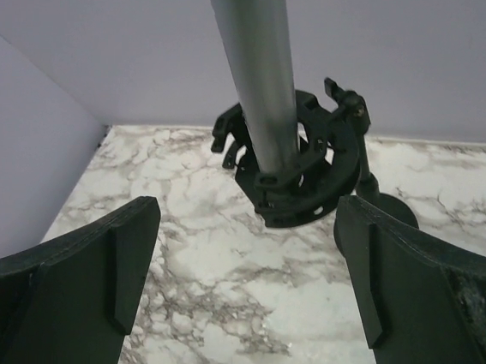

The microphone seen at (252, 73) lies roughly 3 in from the fingertips.
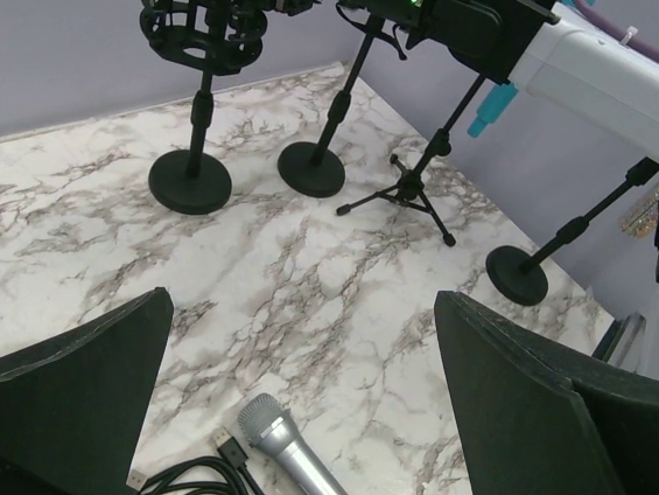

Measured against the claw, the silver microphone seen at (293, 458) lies left.
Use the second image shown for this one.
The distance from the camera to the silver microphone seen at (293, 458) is 17 in.
